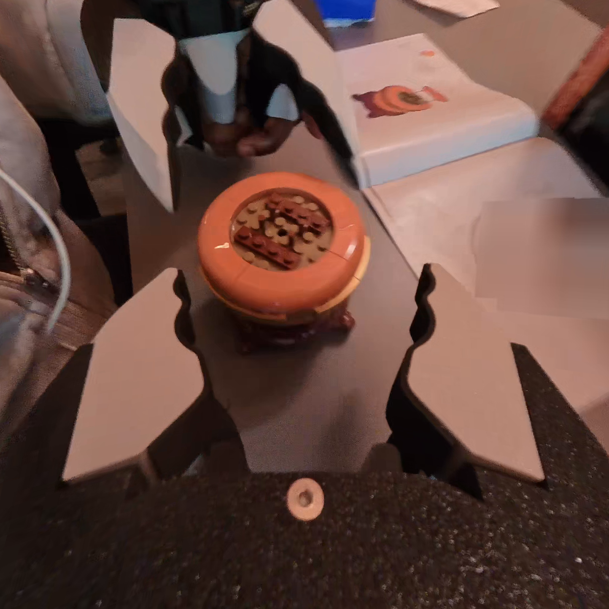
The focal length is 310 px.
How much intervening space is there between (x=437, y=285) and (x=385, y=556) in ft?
0.271

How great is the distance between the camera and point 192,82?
0.164 metres

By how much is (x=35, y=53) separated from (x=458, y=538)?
1.138ft

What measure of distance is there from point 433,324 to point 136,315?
0.292 feet

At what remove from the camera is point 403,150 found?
0.243 metres

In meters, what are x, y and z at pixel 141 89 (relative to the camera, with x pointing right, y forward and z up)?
(-0.071, 0.128, 0.094)

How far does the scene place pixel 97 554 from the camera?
46mm

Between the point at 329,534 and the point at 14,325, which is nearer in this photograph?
the point at 329,534

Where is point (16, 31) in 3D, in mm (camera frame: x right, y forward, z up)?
(-199, 204, 190)

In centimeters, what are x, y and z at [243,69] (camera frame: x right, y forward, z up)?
(-3.5, 16.9, 13.6)

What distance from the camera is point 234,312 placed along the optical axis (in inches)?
6.18

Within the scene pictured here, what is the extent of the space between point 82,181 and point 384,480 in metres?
0.518

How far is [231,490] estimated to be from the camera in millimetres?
52

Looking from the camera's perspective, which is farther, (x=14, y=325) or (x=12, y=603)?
(x=14, y=325)

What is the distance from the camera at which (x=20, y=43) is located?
0.208 metres

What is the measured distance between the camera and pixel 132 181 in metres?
0.246

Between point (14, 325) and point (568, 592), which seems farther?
point (14, 325)

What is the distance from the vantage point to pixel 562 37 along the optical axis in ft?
1.110

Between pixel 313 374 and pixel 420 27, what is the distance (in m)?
0.428

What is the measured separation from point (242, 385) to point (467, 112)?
0.300 m

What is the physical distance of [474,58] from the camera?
1.050 feet
